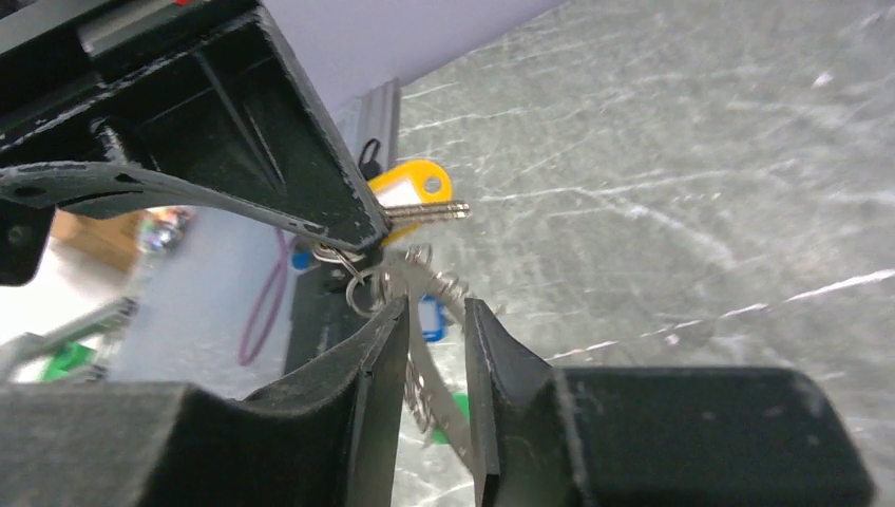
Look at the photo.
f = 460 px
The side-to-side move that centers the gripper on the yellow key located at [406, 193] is 0.4 in left.
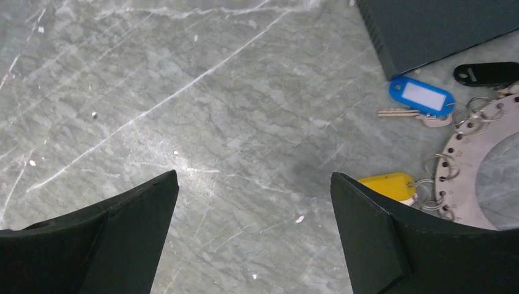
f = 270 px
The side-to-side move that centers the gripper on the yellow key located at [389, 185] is 4.1 in right.
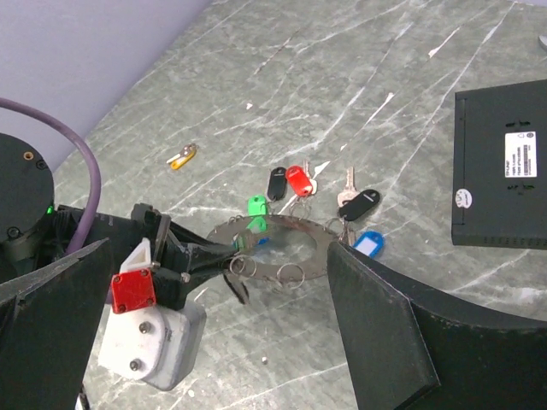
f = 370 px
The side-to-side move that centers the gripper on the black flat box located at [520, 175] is 9.8 in right.
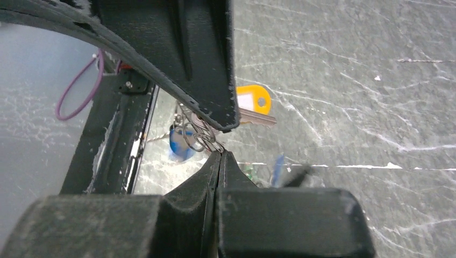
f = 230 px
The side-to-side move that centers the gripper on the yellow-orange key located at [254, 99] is 0.7 in right.
